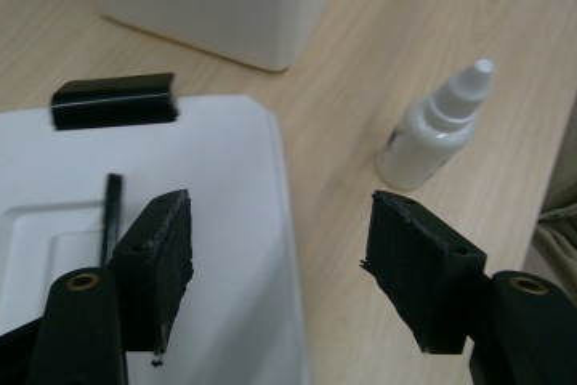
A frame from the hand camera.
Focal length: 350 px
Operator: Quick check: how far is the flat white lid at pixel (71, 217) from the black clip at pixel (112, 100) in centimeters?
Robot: 6.5
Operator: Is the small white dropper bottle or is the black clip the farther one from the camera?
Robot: black clip
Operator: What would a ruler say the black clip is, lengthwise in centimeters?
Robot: 6.6
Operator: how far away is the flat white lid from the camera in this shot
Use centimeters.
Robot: 17.4
